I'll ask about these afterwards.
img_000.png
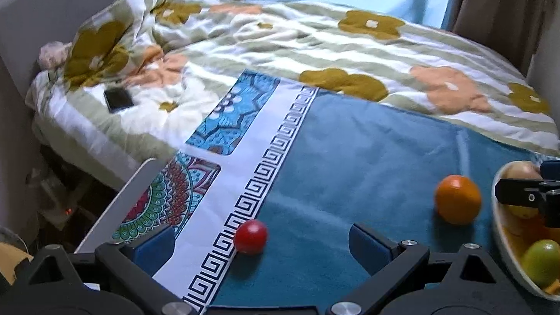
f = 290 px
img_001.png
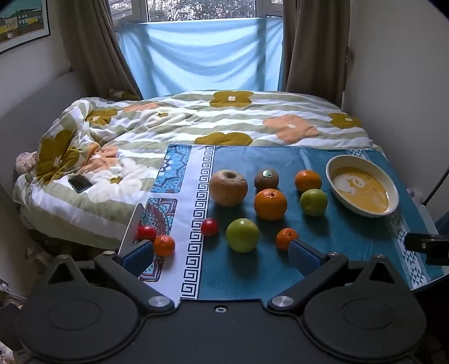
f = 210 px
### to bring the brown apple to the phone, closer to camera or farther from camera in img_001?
Farther.

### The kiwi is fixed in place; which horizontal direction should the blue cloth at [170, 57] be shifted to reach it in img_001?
Right.

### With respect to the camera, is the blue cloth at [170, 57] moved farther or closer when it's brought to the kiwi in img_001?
Closer.

